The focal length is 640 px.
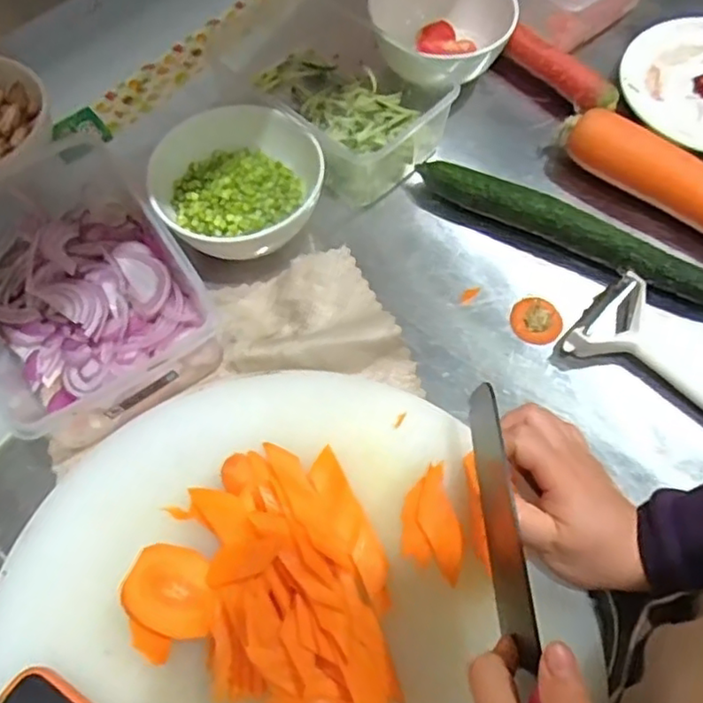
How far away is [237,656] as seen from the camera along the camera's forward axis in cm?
36.8

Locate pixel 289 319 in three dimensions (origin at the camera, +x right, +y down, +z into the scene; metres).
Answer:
(-0.049, -0.026, 0.512)

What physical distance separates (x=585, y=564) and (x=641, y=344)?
18.9 cm

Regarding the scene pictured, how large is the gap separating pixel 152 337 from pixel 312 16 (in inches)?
14.09

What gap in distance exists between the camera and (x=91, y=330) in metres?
0.487

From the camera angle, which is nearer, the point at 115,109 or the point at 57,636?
the point at 57,636

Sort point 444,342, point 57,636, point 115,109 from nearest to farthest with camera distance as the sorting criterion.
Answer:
1. point 57,636
2. point 444,342
3. point 115,109

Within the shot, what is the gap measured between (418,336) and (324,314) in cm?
7.7

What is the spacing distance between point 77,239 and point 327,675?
0.393 meters

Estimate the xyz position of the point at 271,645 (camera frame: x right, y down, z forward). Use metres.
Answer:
(-0.045, 0.165, 0.361)

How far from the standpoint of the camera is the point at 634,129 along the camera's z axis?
1.792ft

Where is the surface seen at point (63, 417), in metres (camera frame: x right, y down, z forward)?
(-0.187, 0.043, 0.418)

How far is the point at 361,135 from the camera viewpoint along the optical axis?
0.577m

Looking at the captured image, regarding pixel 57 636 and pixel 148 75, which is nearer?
pixel 57 636

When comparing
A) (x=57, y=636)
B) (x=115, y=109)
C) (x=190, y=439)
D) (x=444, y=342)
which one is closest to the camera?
(x=57, y=636)

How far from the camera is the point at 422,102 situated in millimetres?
609

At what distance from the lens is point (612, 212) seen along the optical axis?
0.571m

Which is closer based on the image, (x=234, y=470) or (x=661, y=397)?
(x=234, y=470)

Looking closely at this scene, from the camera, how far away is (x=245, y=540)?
1.265 ft

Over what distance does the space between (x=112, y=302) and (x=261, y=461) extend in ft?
0.601

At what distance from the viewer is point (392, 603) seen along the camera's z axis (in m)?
0.397

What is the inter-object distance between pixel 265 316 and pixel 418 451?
0.172 m

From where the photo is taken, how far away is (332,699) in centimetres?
36.1
